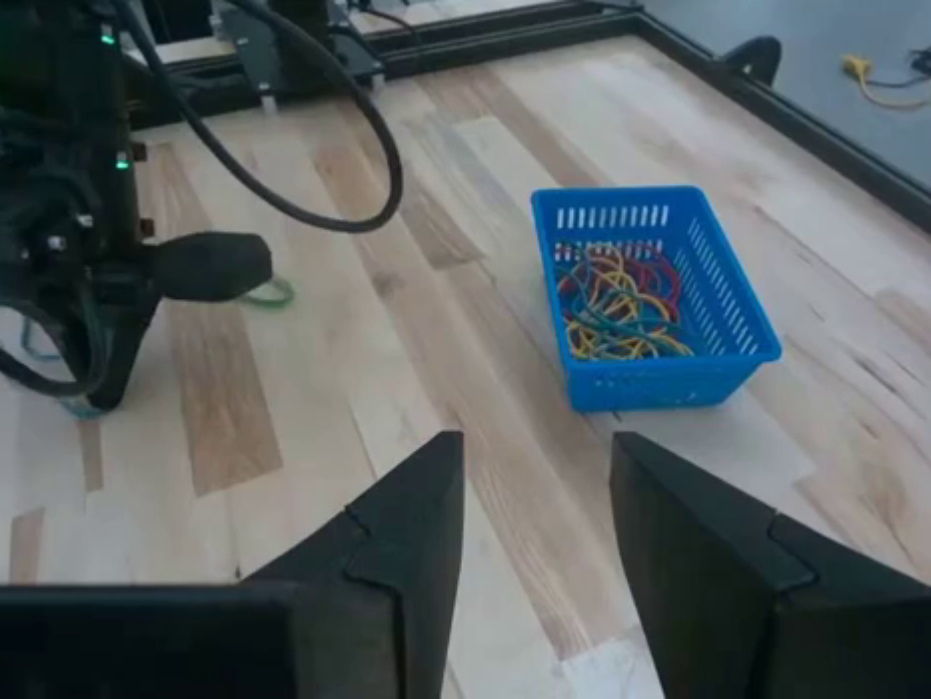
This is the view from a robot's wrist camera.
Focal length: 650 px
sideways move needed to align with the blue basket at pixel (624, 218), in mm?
right by 87 millimeters
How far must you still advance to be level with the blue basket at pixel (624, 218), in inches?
about 13.5 inches
